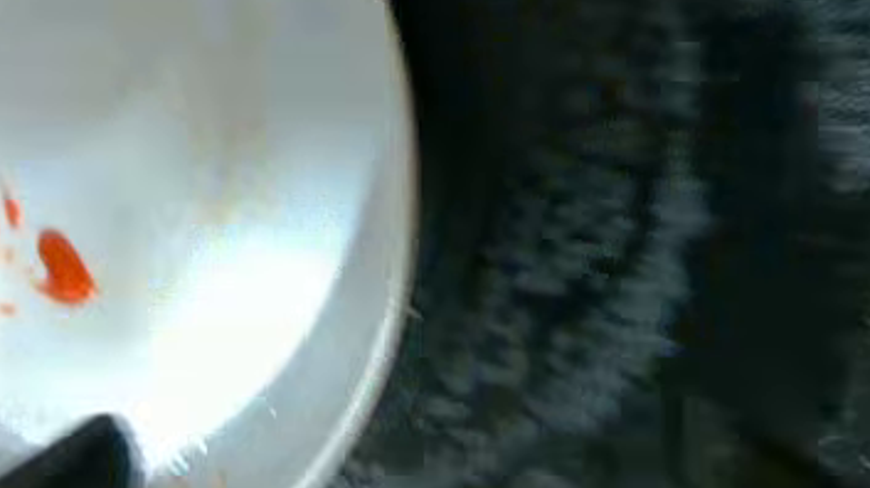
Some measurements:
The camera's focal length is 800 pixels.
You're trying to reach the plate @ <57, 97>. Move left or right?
left

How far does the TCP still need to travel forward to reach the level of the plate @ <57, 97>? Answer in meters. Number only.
0.092

